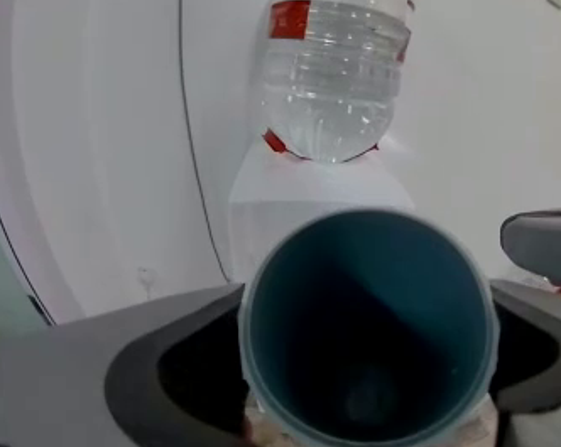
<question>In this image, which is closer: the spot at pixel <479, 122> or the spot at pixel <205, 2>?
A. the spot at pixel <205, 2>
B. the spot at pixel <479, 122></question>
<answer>A</answer>
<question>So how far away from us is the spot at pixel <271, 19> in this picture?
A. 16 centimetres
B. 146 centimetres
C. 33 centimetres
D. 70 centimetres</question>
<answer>C</answer>
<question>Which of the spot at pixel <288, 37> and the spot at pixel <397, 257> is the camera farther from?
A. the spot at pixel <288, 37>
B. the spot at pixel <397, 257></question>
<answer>A</answer>
